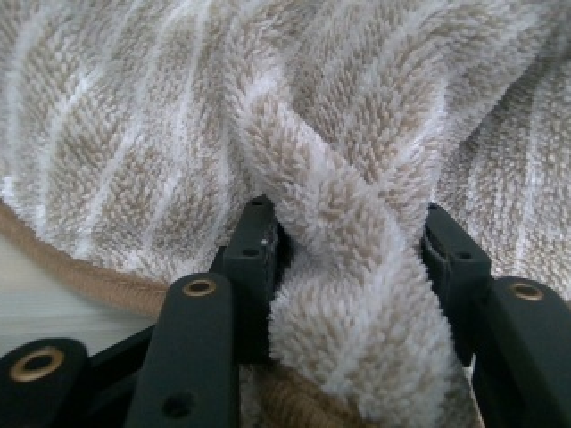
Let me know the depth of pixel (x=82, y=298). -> 9.0 cm
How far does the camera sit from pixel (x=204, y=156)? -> 10.5 cm
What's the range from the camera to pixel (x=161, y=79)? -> 11.0 cm
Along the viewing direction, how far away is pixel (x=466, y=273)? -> 7.2 cm
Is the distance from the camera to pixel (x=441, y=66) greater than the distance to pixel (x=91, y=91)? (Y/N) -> N
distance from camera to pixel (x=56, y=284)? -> 9.0 cm
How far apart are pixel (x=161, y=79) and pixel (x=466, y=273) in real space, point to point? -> 9.2 cm
